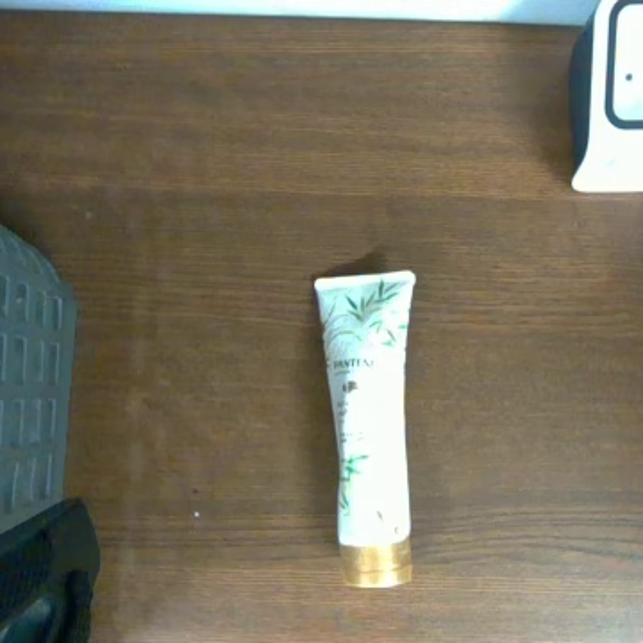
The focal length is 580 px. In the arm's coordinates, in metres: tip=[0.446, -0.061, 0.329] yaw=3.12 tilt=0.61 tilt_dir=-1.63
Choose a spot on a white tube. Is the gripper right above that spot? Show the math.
White tube: pixel (370, 420)
Going straight down, the gripper lands at: (375, 438)
Offset right in the picture ~ -0.003 m
Offset up in the picture ~ 0.012 m
Picture right, in the arm's axes = (cos(yaw), sin(yaw)) = (cos(3.12), sin(3.12)) = (-1.000, 0.022)
Picture up, in the arm's axes = (-sin(yaw), cos(yaw)) = (-0.022, -1.000)
Move = offset right * picture right + offset up * picture up = -0.003 * (-1.000, 0.022) + 0.012 * (-0.022, -1.000) = (0.003, -0.012) m
New position = tip + move = (0.446, -0.061) + (0.003, -0.012) = (0.449, -0.073) m
Length of the move = sqrt(0.003**2 + (-0.012)**2) = 0.012 m
Lined up (within 0.02 m)? 0.012 < 0.02, so yes
